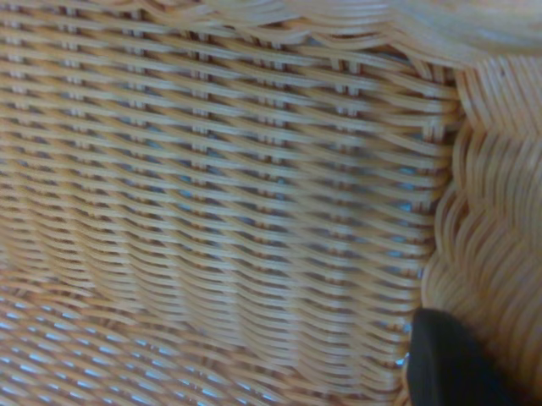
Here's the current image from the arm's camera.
(1) Please verify whether the lens is less than 20 centimeters from the point at column 439, row 378. Return a boolean.
Solution: true
